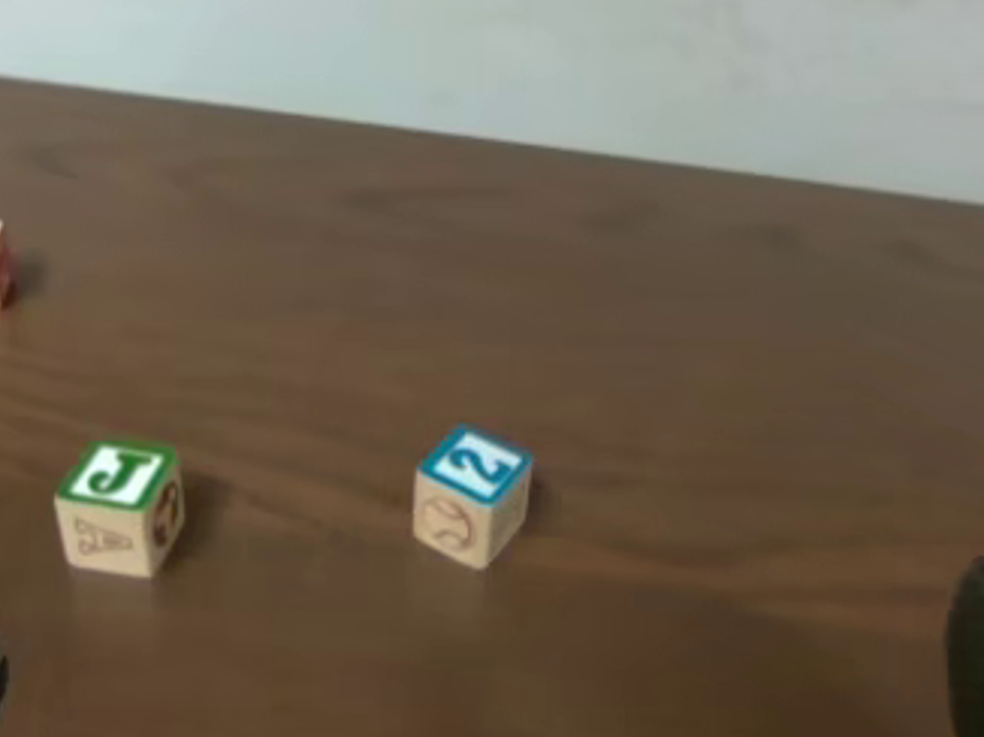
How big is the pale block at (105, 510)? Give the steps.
True size: about 4.1 cm
Opposite edges: (55, 510), (185, 510)
Size in the image = 185 - 55 = 130 px
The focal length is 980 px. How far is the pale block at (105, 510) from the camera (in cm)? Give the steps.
Depth = focal length * true size / size in the image = 980 * 4.1 / 130 = 30.9 cm
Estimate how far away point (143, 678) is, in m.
0.285
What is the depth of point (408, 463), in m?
0.370
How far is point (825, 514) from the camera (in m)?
0.361
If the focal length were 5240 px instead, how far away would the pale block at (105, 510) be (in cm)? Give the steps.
Depth = focal length * true size / size in the image = 5240 * 4.1 / 130 = 165.3 cm
